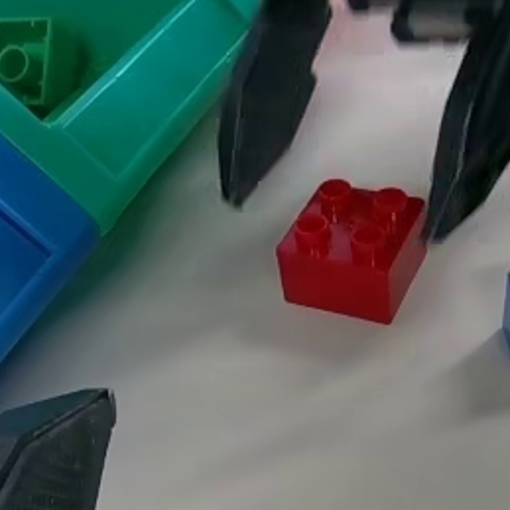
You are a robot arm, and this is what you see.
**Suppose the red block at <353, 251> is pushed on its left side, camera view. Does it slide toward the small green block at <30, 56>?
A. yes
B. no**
B

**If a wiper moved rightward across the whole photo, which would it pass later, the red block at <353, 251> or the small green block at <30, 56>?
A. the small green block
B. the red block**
B

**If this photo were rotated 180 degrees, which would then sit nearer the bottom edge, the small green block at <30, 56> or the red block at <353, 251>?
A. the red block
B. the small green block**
B

